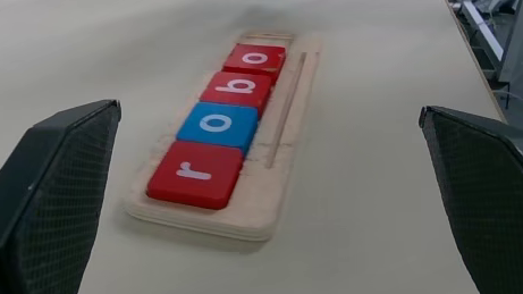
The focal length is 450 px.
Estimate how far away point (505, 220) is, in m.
0.070
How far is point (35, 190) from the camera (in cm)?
6.2
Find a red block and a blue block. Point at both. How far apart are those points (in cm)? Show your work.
Red block: pixel (197, 174), depth: about 16.8 cm
Blue block: pixel (212, 123), depth: about 19.4 cm
Offset in the image plane: about 1.8 cm
Depth offset = 19.4 - 16.8 = 2.6 cm
Straight-line distance = sqrt(offset in the image plane^2 + depth offset^2) = sqrt(1.8^2 + 2.6^2) = 3.2 cm
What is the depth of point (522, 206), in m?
0.067
